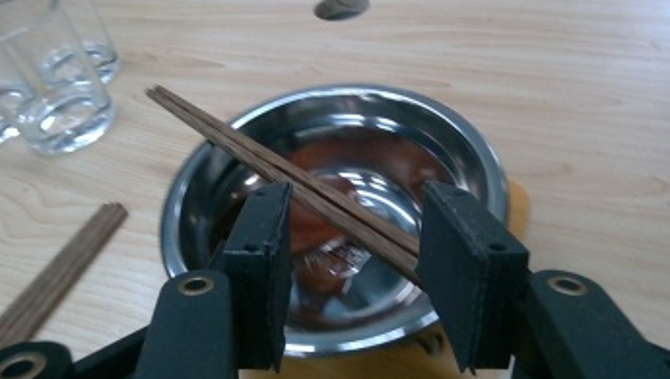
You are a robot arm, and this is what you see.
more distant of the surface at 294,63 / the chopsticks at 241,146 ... the surface at 294,63
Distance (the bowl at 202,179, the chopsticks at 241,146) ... 23 mm
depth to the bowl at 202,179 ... 188 mm
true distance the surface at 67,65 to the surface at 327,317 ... 230 mm
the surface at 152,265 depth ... 215 mm
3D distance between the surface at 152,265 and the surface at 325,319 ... 97 mm
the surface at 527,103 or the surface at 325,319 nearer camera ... the surface at 325,319
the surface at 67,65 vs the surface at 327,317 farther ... the surface at 67,65
